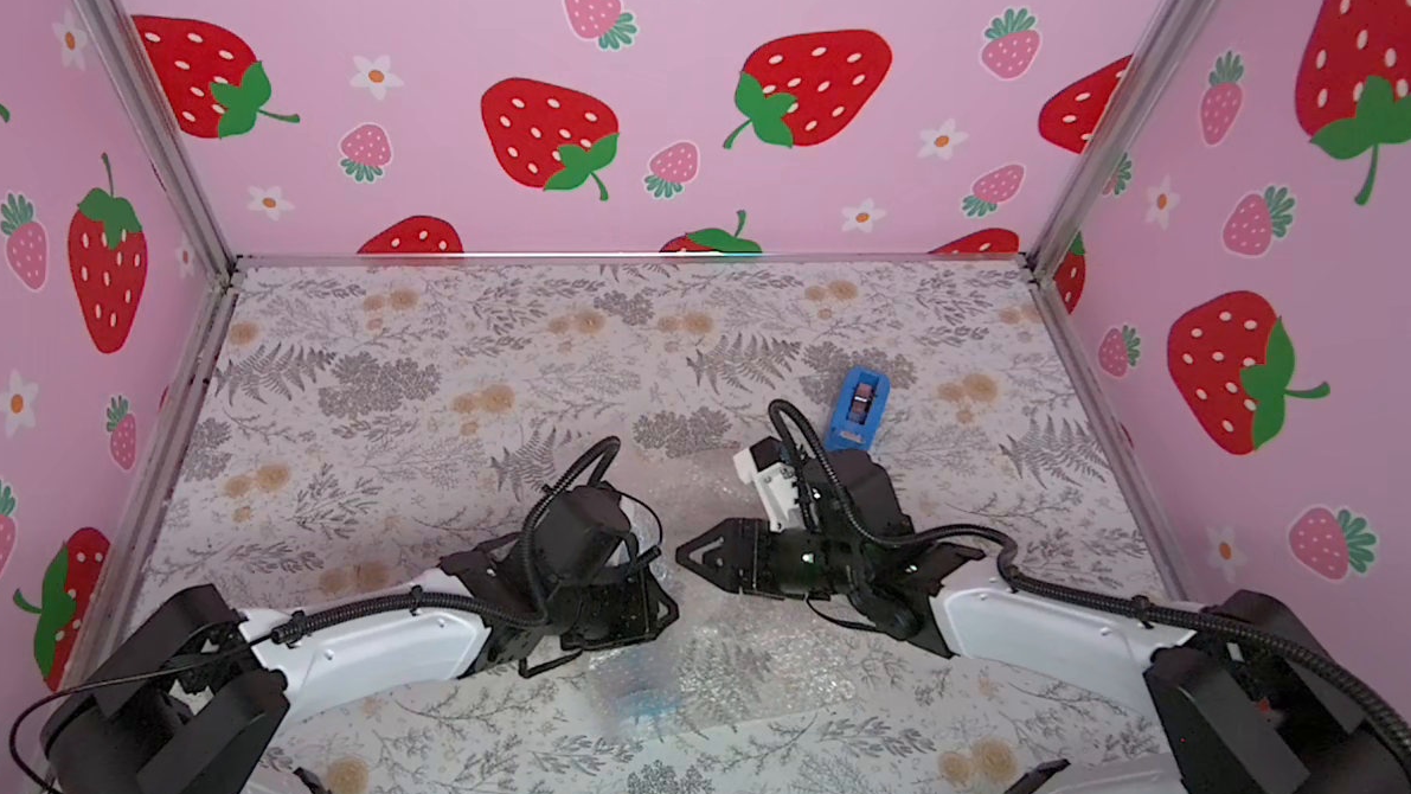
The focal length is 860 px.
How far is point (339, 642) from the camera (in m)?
0.509
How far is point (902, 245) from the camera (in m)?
1.276
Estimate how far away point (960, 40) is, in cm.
102.9
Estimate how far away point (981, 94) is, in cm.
107.8
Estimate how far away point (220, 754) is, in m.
0.426
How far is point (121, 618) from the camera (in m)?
0.932
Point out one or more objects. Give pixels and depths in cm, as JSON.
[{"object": "blue plastic wine glass", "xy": [636, 695], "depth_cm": 78.2}]
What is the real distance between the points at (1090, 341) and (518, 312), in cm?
78.7
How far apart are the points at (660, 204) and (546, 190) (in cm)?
15.9
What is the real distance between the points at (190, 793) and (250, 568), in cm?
55.5
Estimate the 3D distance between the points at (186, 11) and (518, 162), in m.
0.427
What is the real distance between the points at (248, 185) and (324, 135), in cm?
14.6
